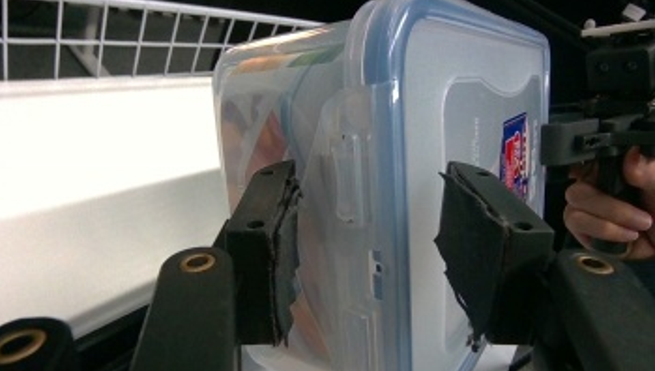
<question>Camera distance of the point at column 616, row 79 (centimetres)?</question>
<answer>~27.9 cm</answer>
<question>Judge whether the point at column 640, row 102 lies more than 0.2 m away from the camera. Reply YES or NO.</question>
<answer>YES</answer>
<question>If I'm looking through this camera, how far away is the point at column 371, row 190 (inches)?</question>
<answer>~3.7 in</answer>
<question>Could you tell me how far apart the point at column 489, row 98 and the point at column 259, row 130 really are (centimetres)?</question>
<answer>~10.5 cm</answer>
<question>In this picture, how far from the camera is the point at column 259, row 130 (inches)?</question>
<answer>~5.3 in</answer>
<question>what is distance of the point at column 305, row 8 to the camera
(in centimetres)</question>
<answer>~131.9 cm</answer>
